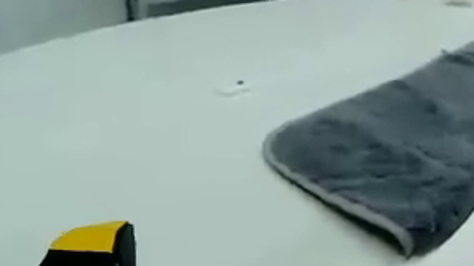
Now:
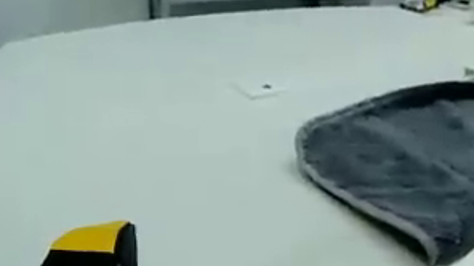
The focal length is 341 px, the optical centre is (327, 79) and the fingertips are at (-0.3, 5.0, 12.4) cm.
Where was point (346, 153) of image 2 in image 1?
[318, 145]
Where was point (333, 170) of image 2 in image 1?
[305, 164]
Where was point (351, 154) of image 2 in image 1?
[323, 146]
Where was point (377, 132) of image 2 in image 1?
[350, 121]
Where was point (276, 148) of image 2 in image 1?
[251, 145]
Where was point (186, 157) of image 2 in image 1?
[164, 160]
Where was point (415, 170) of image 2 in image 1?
[388, 159]
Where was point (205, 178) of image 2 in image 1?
[183, 180]
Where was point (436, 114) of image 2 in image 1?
[410, 98]
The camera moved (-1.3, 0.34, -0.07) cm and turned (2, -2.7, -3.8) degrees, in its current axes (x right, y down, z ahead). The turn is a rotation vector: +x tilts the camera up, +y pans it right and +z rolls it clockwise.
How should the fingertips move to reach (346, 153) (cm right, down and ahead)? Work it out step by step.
Match in image 1: (318, 145)
Lens distortion: small
Corrected for the turn = (318, 145) rotated by (-2, 2.7, 3.8) degrees = (329, 157)
Parallax in x = 329 - 346 = -17 px
Pixels from centre = 329 - 327 = 2 px
Depth = (focal length × move right - pixels from centre × move ahead) / parallax = (341 × (-1.3) - 2 × (-0.07)) / (-17) = (-443.3 - (-0.14)) / (-17) = -443.16 / (-17) = 26.1 cm
Right of the camera = (x - centre x) × depth / focal length = (346 - 327) × 26.1 / 341 = 1.5 cm
Down from the camera = (y - centre y) × depth / focal length = (153 - 79) × 26.1 / 341 = 5.7 cm
From the fingertips = (right, down, depth) - fingertips = (1.5, 5.7, 26.1) - (-0.3, 5.0, 12.4) = (1.8, 0.7, 13.7) cm
Between the fingers? no
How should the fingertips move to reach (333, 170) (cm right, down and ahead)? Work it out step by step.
Match in image 1: (305, 164)
Lens distortion: too large to triangulate
Depth ≈ 24.7 cm
Right of the camera ≈ 0.5 cm
Down from the camera ≈ 6.8 cm
From the fingertips = (right, down, depth) - fingertips = (0.5, 6.8, 24.7) - (-0.3, 5.0, 12.4) = (0.8, 1.8, 12.3) cm
Between the fingers? no
